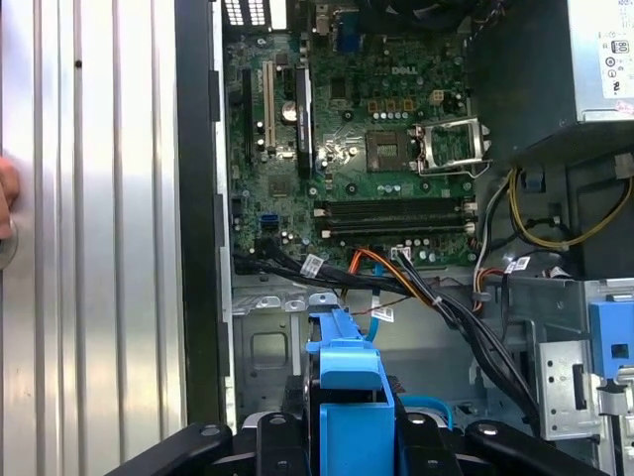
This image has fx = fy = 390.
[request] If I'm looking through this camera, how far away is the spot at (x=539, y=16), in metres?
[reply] 0.294 metres
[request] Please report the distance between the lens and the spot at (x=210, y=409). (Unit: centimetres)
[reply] 22.5 centimetres
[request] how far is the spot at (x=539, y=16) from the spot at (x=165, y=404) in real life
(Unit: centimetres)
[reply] 47.4 centimetres
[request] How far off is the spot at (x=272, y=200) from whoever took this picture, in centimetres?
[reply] 39.1 centimetres
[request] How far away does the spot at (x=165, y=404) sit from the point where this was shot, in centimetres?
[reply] 39.4 centimetres
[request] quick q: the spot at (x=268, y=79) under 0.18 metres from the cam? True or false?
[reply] False
